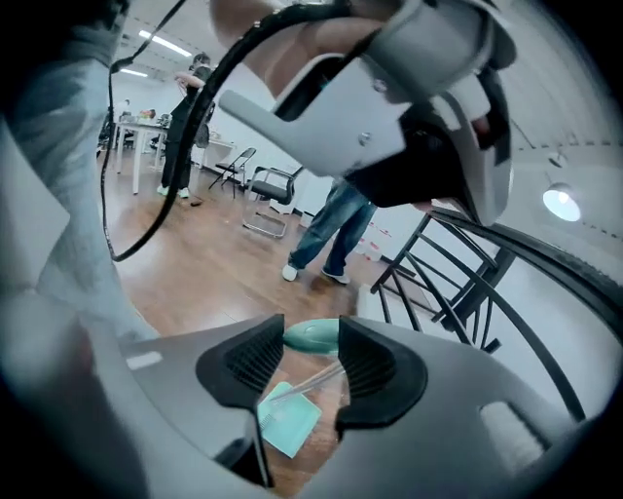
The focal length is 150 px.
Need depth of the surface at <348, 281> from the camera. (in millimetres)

1314

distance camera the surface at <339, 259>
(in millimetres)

1233

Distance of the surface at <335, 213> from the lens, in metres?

0.946

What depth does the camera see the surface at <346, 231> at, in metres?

1.141

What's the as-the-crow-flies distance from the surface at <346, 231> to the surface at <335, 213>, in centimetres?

24.7

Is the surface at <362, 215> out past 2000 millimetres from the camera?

no

